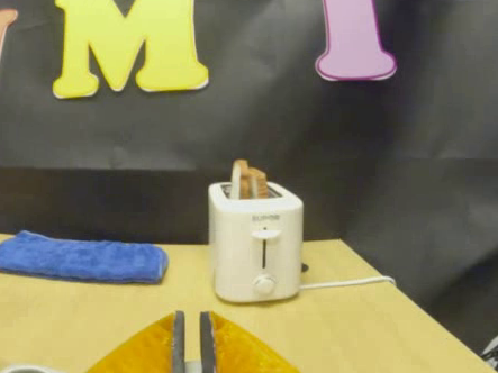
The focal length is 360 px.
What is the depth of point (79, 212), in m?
0.753
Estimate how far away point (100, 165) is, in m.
0.737
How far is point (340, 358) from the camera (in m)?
0.310
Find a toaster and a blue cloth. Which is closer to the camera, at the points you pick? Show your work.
Toaster: at (257, 224), depth ≈ 46.3 cm
Blue cloth: at (78, 260), depth ≈ 59.5 cm
Comparison: 46.3 < 59.5
Closer: toaster
